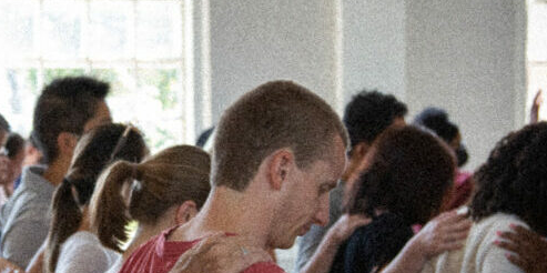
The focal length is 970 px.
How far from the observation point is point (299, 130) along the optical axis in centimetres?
165

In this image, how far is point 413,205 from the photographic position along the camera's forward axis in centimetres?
316

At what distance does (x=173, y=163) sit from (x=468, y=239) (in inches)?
38.0

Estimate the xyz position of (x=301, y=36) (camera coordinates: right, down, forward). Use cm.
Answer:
(22, -80, 783)

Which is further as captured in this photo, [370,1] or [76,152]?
[370,1]

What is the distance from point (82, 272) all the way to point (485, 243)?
3.63ft

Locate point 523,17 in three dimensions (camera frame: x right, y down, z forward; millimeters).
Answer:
(2052, -982, 8313)

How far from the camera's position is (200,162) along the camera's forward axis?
7.62 feet

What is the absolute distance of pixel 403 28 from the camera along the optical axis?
7.87 m

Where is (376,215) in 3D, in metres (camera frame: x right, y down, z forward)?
(0.33, 0.26, 3.19)

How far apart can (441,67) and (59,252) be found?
5.70 metres

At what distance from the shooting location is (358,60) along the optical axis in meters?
7.80

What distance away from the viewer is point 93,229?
2.62m

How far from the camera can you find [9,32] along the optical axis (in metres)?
7.79

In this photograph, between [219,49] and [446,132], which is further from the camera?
[219,49]

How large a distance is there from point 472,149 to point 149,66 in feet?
9.03

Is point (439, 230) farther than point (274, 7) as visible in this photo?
No

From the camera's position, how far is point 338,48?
7844 mm

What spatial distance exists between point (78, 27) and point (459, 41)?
3.12 metres

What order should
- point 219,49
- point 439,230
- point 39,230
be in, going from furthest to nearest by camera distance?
1. point 219,49
2. point 39,230
3. point 439,230

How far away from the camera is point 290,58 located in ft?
25.6

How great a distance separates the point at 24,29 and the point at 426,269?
565cm

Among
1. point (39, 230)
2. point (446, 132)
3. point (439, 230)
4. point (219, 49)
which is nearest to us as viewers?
point (439, 230)
